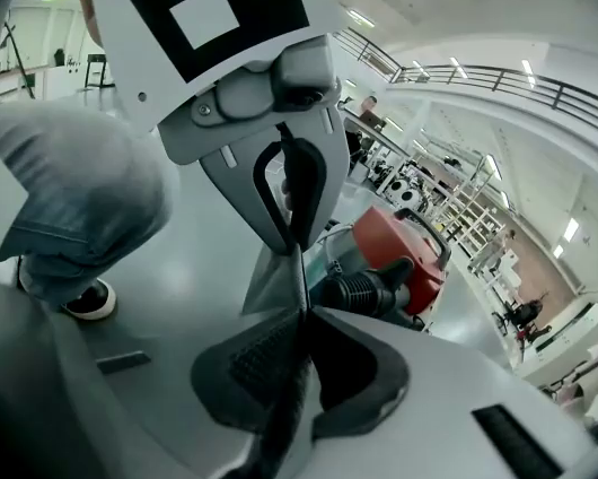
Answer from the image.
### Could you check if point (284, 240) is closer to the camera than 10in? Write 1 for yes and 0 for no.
1

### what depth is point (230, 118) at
I'd estimate 104mm.

